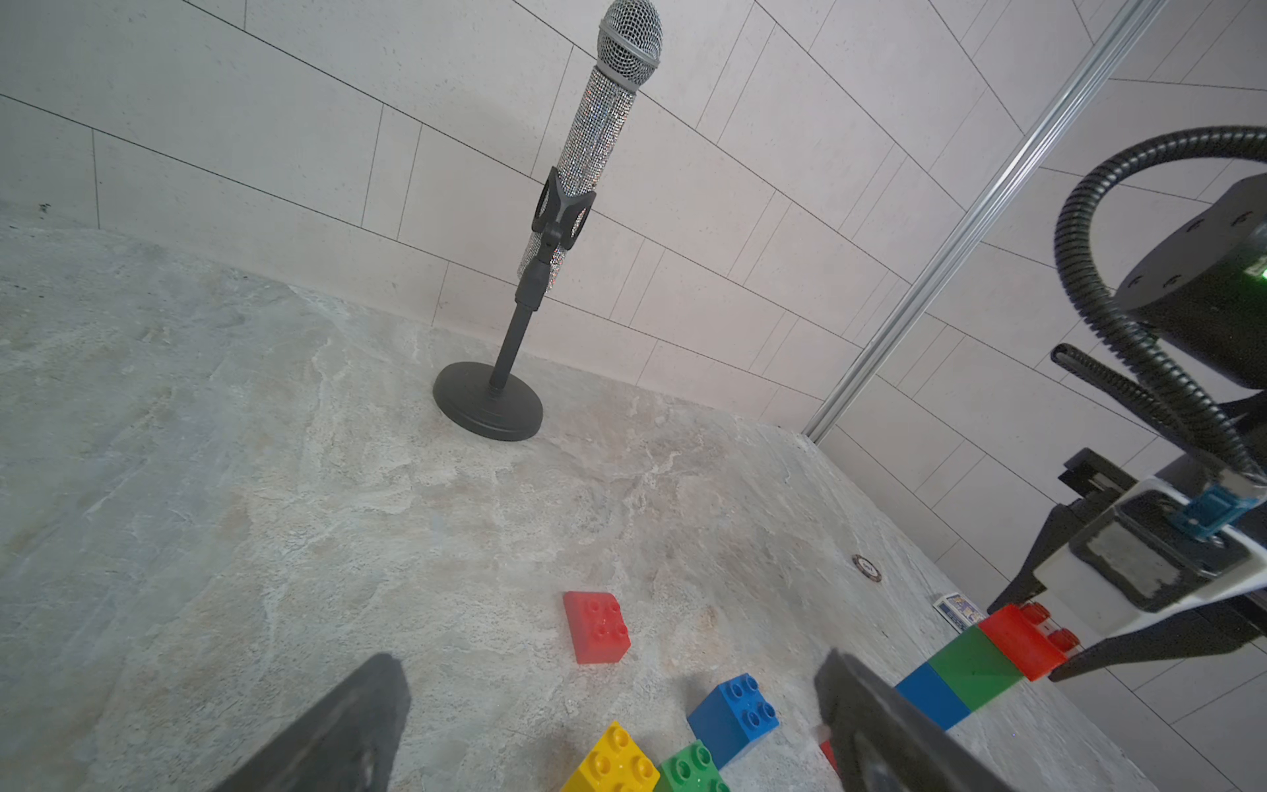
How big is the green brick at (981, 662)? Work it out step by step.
True size ≈ 4.1 cm
Edges: (952, 689), (998, 648)
Size in pixels = √((998 − 952)² + (689 − 648)²) = 62 px
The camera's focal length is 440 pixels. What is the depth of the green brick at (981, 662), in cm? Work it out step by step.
Distance from the camera = focal length × true size ÷ size in pixels = 440 × 4.1 ÷ 62 = 29.1 cm
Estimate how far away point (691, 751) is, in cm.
23.2
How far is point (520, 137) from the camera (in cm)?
47.6
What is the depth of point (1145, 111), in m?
0.609
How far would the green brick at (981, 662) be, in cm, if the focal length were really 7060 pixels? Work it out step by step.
Distance from the camera = focal length × true size ÷ size in pixels = 7060 × 4.1 ÷ 62 = 466.9 cm
